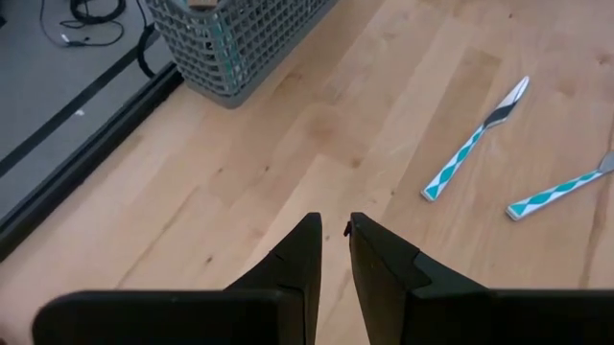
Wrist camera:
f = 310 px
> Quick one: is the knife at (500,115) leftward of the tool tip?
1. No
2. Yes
1
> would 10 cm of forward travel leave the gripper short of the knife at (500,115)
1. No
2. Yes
2
